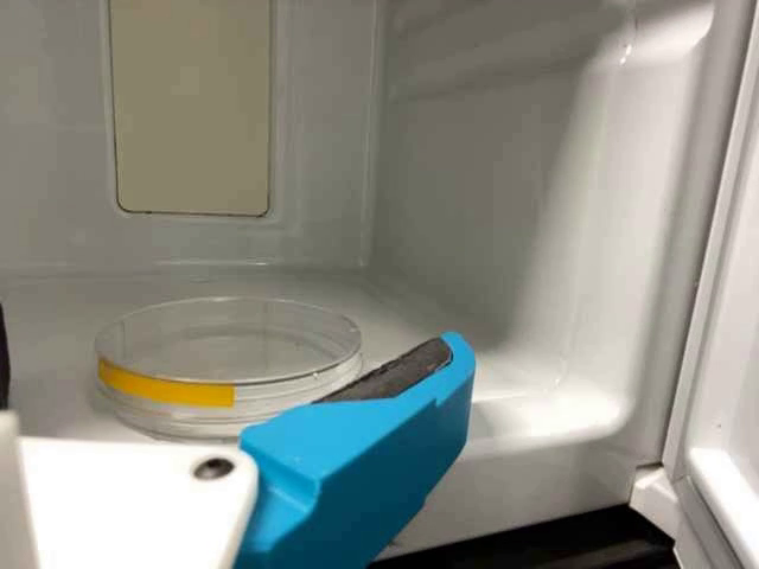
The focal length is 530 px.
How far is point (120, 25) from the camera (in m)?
0.32
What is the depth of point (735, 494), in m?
0.14
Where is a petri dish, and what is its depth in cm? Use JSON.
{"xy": [183, 390], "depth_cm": 15.1}
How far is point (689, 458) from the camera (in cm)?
15.7
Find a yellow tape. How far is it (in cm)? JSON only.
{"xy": [133, 384], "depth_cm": 15.5}
